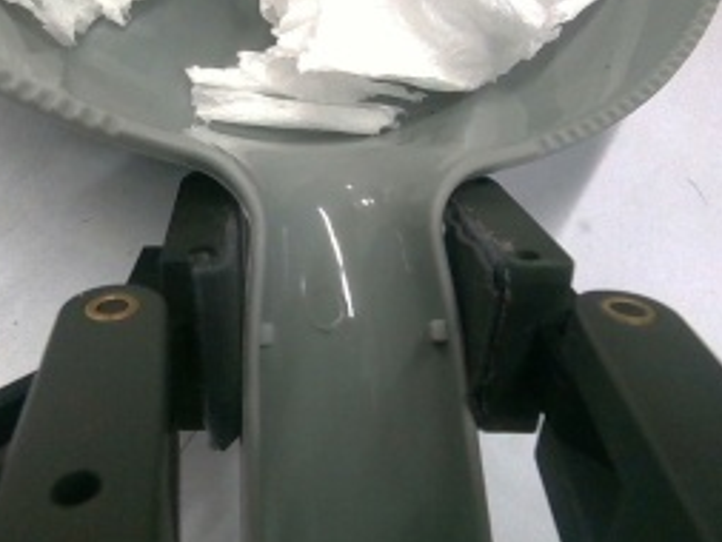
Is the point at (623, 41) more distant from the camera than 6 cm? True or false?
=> True.
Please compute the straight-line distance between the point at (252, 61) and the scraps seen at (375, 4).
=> 2.4 cm.
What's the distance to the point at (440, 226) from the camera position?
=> 9.4 cm.
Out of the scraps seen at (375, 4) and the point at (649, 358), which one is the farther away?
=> The scraps seen at (375, 4).
